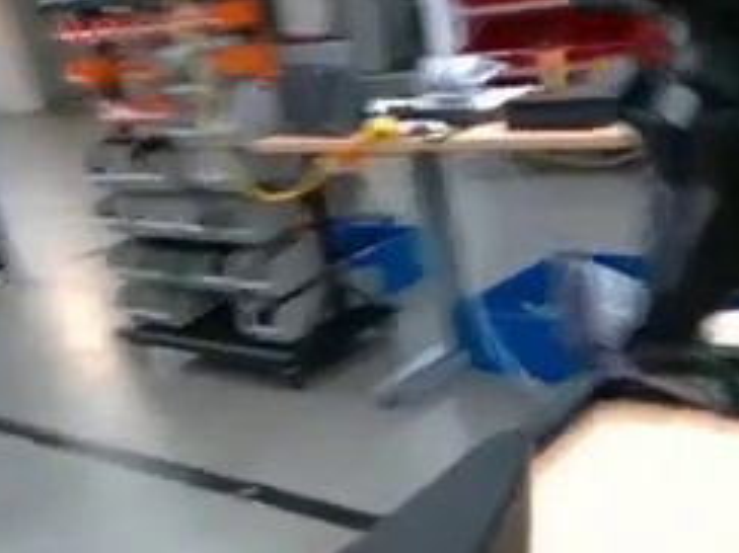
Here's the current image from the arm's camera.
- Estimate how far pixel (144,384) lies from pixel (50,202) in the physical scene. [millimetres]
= 2195
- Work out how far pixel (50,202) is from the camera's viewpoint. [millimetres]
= 5359
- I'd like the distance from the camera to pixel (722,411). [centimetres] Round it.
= 65
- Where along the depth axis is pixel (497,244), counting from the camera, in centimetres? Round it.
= 372
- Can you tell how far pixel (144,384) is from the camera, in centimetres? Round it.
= 346
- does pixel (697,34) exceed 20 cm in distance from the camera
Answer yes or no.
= Yes.
